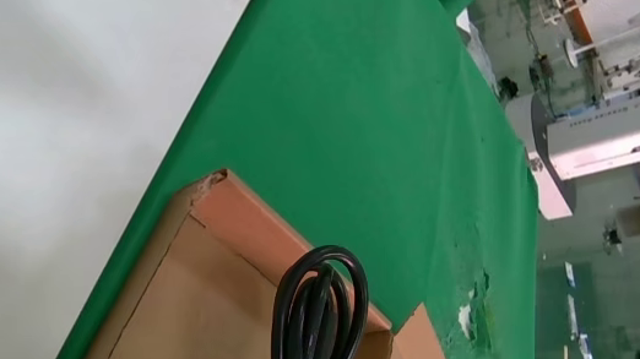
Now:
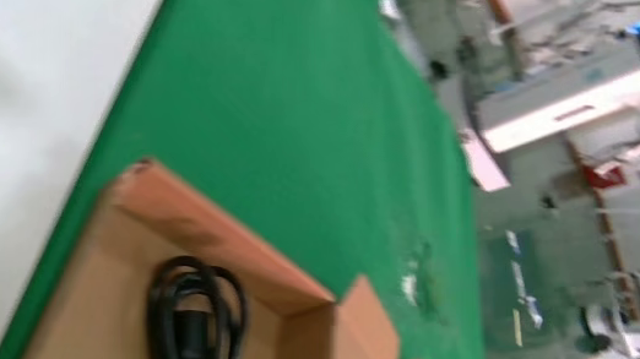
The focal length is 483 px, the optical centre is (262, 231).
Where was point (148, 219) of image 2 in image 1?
[216, 229]
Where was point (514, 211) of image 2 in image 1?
[573, 242]
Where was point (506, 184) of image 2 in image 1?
[569, 213]
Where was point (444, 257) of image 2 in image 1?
[503, 290]
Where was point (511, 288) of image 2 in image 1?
[564, 323]
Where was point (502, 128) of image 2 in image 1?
[572, 154]
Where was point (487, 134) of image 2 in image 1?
[555, 159]
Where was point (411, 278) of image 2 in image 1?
[466, 308]
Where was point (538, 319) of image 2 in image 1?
[589, 357]
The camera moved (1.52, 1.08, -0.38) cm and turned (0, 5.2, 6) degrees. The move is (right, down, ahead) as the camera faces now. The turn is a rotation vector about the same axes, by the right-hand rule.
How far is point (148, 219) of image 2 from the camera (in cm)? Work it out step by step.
Match in image 1: (216, 229)
Lens distortion: small
Without the rotation = (216, 229) rotated by (0, -5.2, -6) degrees = (171, 236)
Shift in x = 171 - 148 = 23 px
Pixels from centre = 171 - 262 = -91 px
Depth = (focal length × move right - pixels from centre × move ahead) / shift = (483 × 1.52 - (-91) × (-0.38)) / 23 = (734.16 - 34.58) / 23 = 699.58 / 23 = 30.4 cm
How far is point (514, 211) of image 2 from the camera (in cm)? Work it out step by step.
Match in image 1: (573, 242)
Lens distortion: small
Without the rotation = (573, 242) rotated by (0, -5.2, -6) degrees = (514, 213)
Shift in y = 213 - 211 = 2 px, too small to triangulate
Depth ≈ 412.4 cm
